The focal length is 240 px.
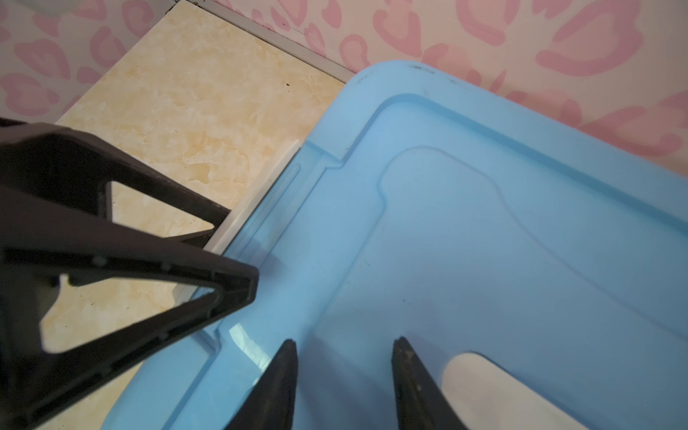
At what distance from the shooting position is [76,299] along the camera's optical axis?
0.980ft

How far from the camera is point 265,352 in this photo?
0.329 feet

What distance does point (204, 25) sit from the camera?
0.414 m

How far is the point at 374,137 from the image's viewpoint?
0.406ft

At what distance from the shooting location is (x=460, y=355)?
0.312ft

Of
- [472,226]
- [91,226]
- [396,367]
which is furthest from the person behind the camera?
[472,226]

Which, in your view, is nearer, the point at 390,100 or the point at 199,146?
the point at 390,100

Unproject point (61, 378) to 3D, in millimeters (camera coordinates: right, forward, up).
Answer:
(-80, 68, -43)

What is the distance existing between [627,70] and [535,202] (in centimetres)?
20.6

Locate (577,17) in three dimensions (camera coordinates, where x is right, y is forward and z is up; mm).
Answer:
(189, 193, 150)

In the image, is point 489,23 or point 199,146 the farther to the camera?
point 199,146

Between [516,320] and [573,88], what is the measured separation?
255 mm

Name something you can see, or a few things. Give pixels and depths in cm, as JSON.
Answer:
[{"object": "white latch", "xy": [256, 196], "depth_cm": 11.8}, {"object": "blue lid", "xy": [483, 242], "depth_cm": 10.6}]

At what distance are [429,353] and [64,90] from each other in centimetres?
68.0

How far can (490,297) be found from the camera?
10.0 cm

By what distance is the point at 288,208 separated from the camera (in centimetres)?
11.8

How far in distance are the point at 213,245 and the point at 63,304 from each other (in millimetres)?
356

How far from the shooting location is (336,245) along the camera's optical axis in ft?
0.365
